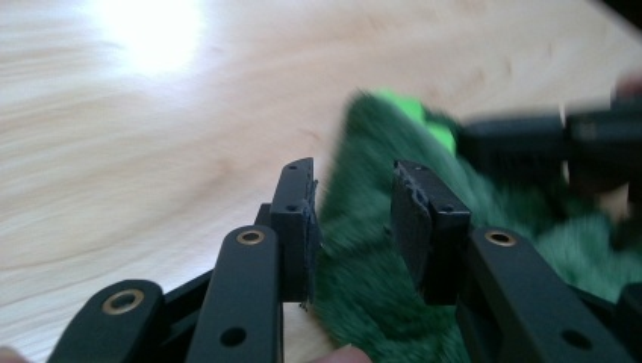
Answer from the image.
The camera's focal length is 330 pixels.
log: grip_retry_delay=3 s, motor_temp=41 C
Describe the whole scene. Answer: A soft, fuzzy dark green item with a bright green part lies on a light wood-grain surface, with a bright glare at the upper left. Two black gripper jaws are in the foreground. Another dark, blurry object reaches in from the right and touches or overlaps the green item.
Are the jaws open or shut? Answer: Open
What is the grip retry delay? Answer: The grip retry delay is 3 s.
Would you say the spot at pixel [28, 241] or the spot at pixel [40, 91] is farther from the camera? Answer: the spot at pixel [40, 91]
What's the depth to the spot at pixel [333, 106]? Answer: 0.165 metres
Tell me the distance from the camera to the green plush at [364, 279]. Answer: 0.105 metres
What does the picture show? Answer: Black gripper jaws are in front of a fuzzy dark green item lying on a light wooden surface.
